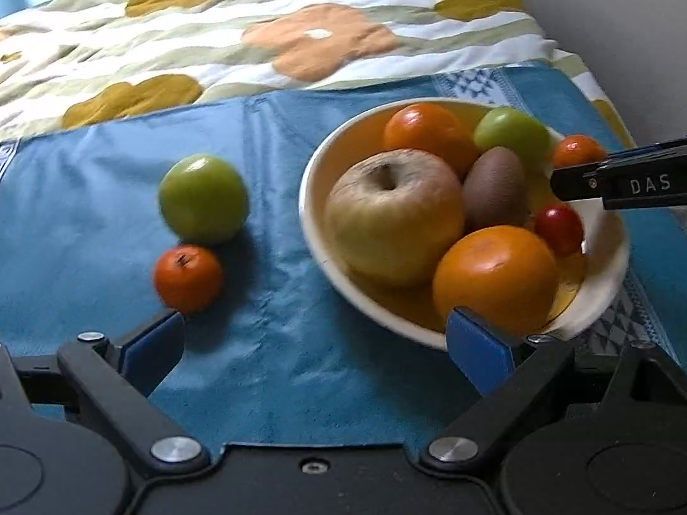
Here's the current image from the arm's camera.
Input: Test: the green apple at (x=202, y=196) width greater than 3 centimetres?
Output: Yes
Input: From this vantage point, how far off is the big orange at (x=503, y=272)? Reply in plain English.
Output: The distance from the camera to the big orange at (x=503, y=272) is 19.0 centimetres.
